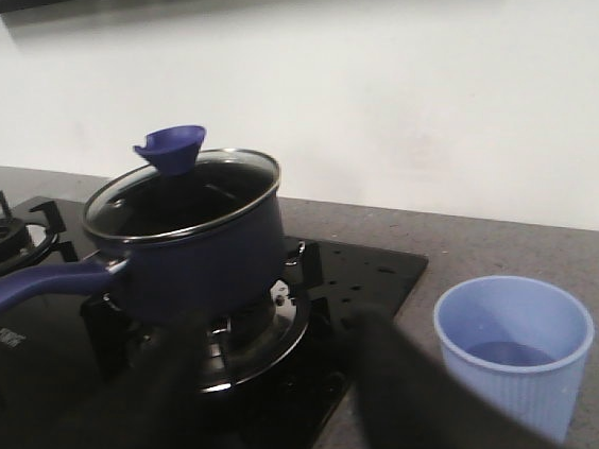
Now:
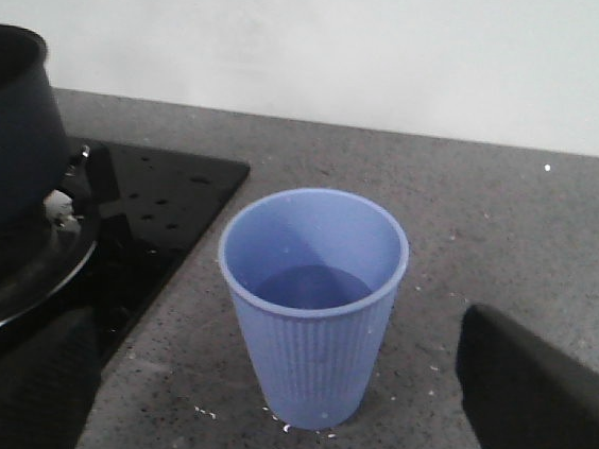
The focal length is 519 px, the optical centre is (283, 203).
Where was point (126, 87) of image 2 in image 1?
[314, 193]
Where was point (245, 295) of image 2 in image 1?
[460, 353]
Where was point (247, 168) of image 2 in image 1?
[426, 260]
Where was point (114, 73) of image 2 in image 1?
[304, 183]
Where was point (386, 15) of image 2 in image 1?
[548, 127]
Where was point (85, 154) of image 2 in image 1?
[302, 248]
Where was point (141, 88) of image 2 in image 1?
[326, 194]
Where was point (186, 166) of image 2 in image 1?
[372, 258]
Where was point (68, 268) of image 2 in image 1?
[290, 338]
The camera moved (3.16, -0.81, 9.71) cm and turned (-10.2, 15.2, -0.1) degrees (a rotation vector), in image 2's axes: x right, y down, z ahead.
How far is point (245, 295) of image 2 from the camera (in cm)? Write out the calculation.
In image 1: (460, 353)
Lens distortion: small
With the camera's turn undone = (460, 353) rotated by (10.2, -15.2, 0.1) degrees = (312, 252)
Parallax in x = 312 − 245 = 67 px
Pixels from centre = 312 − 283 = 29 px
Depth = (focal length × move right − pixels from centre × move ahead) / parallax = (519 × 3.16 − 29 × 9.71) / 67 = (1640.04 − 281.59) / 67 = 1358.45 / 67 = 20.3 cm
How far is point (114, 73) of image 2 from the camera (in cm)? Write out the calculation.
In image 1: (304, 183)
Lens distortion: small
With the camera's turn undone = (304, 183) rotated by (10.2, -15.2, 0.1) degrees = (163, 86)
Parallax in x = 163 − 114 = 49 px
Pixels from centre = 163 − 283 = -120 px
Depth = (focal length × move right − pixels from centre × move ahead) / parallax = (519 × 3.16 − (-120) × 9.71) / 49 = (1640.04 − (-1165.2)) / 49 = 2805.24 / 49 = 57.2 cm
